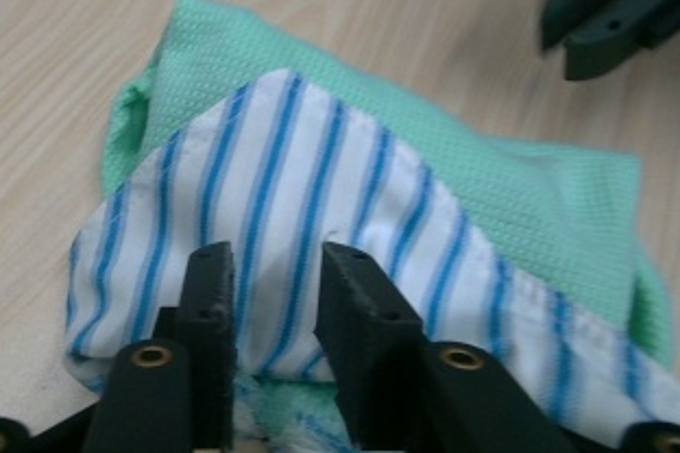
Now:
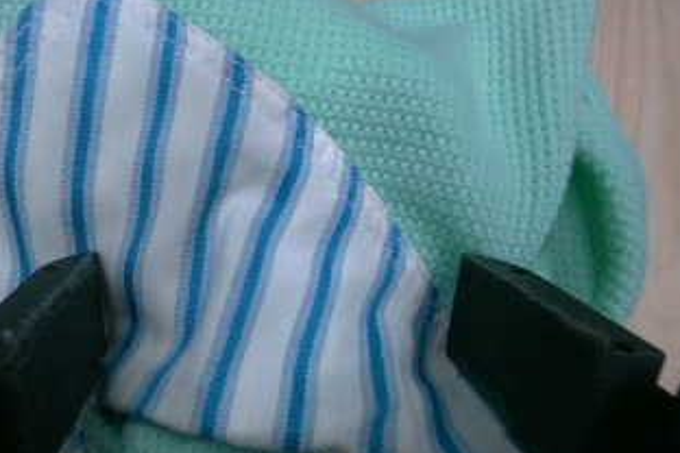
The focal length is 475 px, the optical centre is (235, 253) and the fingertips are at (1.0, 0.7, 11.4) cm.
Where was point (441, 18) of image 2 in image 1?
[538, 154]
